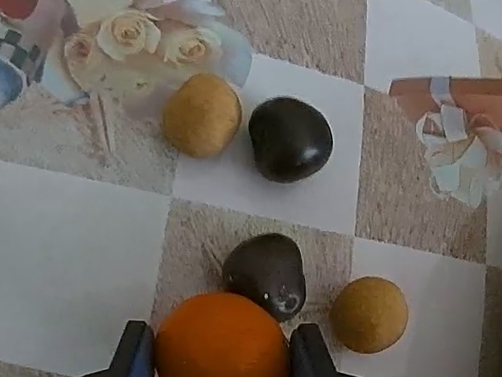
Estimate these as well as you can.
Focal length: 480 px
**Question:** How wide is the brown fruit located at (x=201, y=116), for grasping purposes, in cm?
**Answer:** 2.6

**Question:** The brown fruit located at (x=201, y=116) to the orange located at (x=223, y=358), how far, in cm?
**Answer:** 7.2

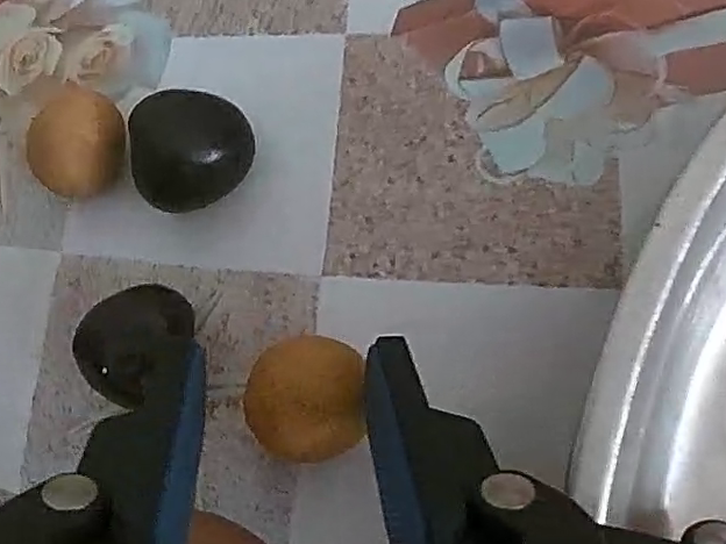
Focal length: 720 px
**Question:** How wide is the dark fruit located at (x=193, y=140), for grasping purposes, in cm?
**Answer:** 2.8

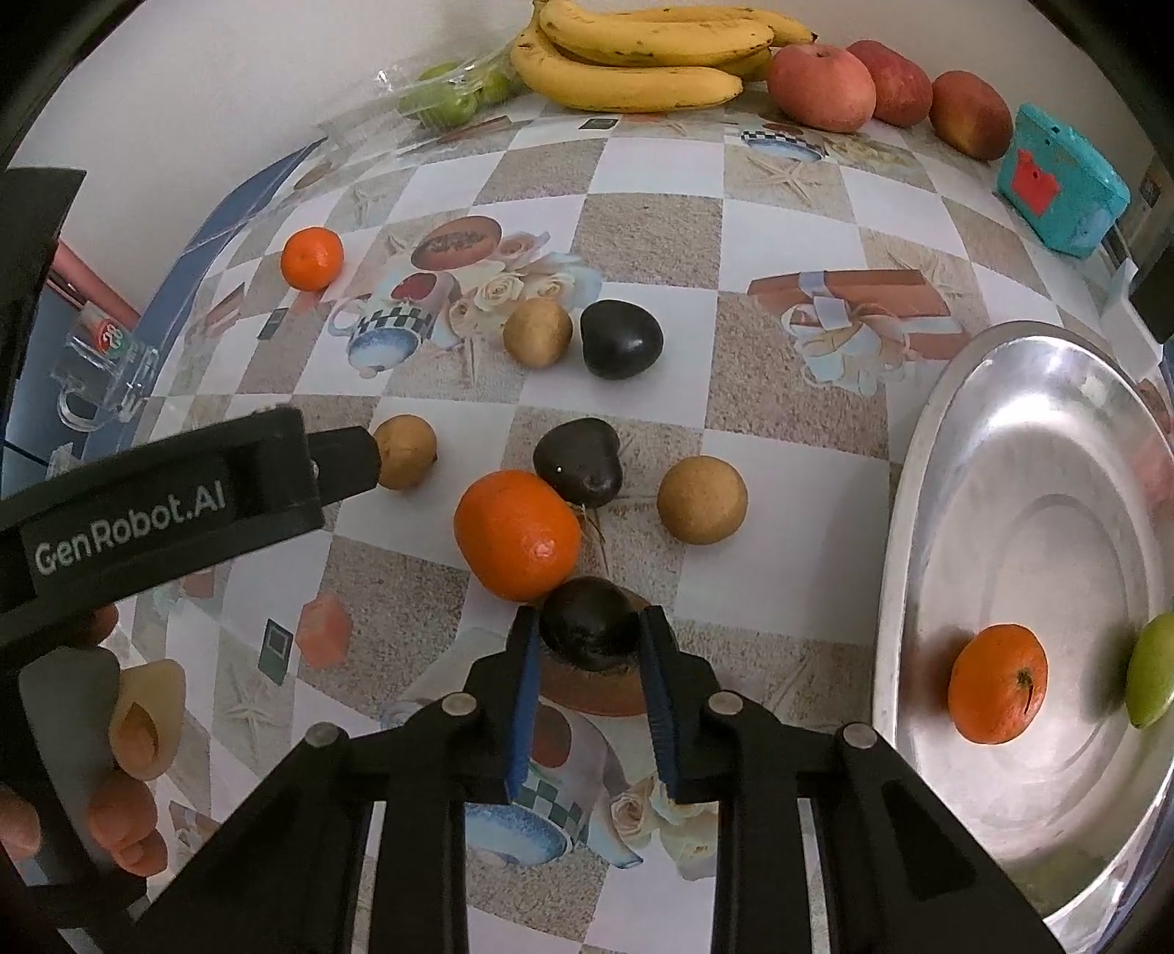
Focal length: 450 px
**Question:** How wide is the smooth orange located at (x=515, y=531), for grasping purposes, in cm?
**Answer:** 3.1

